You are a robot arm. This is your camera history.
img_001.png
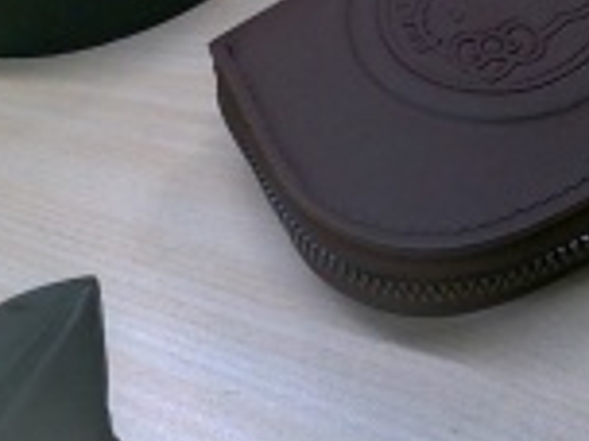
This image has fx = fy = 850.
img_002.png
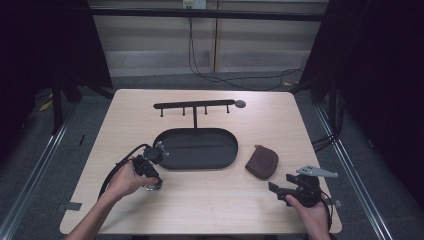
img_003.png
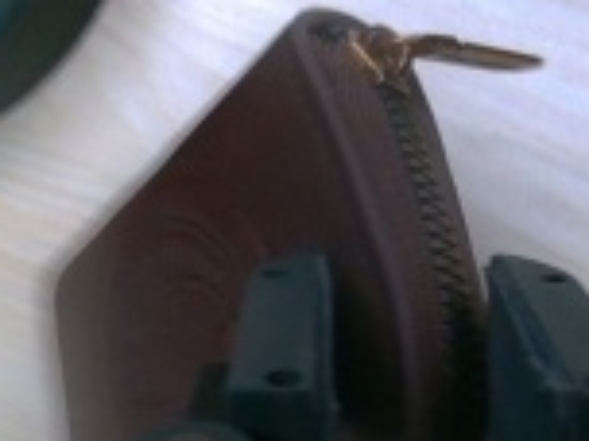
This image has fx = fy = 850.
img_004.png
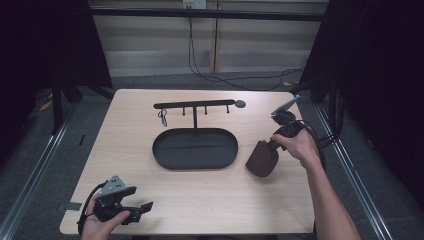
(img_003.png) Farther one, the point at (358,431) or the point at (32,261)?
The point at (32,261).
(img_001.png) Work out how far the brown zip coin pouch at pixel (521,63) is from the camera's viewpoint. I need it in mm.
160 mm.
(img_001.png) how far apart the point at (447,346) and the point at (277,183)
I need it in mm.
45 mm.
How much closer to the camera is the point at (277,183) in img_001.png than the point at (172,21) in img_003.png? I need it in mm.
37 mm.
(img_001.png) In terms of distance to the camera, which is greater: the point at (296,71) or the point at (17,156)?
The point at (17,156).
